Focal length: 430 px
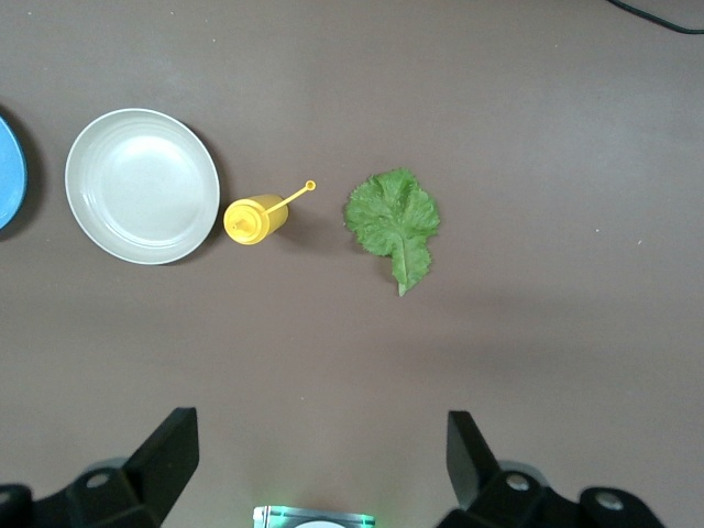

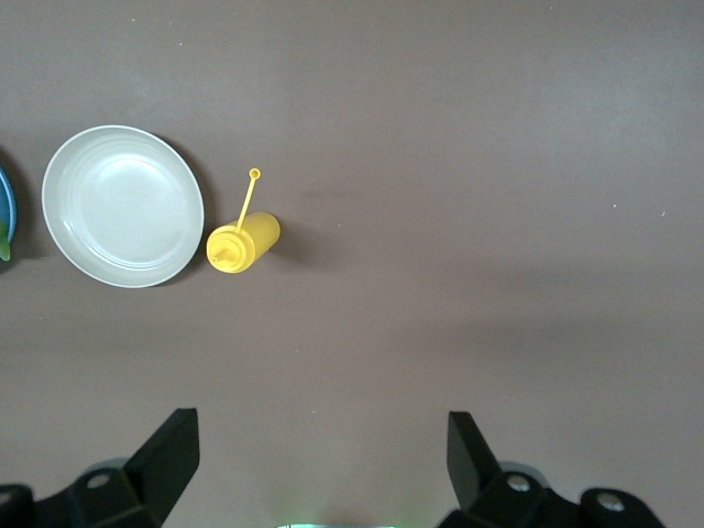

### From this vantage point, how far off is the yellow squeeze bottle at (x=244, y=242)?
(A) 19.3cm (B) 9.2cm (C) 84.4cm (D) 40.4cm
D

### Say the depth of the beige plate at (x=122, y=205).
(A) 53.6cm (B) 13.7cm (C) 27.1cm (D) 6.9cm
A

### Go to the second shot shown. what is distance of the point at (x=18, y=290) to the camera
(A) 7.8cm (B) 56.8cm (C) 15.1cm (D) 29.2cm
B

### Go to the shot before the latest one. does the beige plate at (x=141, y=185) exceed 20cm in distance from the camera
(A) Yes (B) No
A

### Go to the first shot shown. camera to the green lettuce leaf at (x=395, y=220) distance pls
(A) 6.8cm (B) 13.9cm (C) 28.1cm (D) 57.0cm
D

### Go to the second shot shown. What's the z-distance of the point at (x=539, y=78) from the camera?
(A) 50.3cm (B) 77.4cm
A

